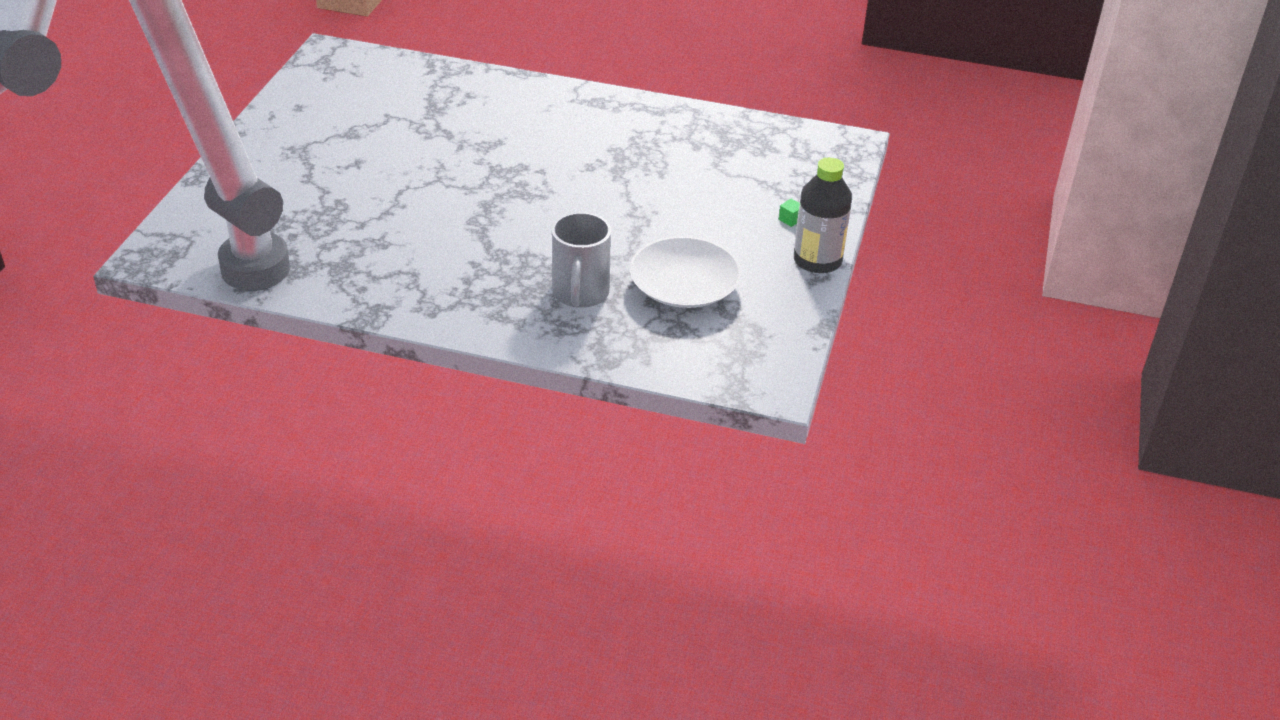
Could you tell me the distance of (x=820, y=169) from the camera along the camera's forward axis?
1.711 meters

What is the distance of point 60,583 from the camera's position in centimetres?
251.1

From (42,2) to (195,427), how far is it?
5.064ft

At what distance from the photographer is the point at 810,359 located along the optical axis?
1664 mm

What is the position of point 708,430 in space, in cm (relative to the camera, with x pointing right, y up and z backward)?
(13.0, -13.4, -283.9)

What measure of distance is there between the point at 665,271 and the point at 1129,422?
4.816ft

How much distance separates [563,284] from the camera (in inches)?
67.12

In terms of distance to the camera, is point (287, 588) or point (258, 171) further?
point (287, 588)

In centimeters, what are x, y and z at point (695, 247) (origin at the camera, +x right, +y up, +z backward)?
(6.6, 13.4, -178.4)

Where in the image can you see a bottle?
(823,219)

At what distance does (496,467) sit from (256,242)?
111.5 cm

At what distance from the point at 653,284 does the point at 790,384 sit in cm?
22.1

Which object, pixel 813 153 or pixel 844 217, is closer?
pixel 844 217

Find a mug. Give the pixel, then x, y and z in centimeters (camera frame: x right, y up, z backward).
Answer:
(581, 259), at (-6.5, 11.2, -166.6)

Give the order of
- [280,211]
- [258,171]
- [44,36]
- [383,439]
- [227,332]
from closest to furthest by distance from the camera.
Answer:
[44,36] < [280,211] < [258,171] < [383,439] < [227,332]

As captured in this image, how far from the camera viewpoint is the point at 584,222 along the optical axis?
171.9 centimetres

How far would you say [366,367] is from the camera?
2942mm

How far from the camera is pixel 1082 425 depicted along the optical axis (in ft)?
9.459

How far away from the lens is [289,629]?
8.052ft
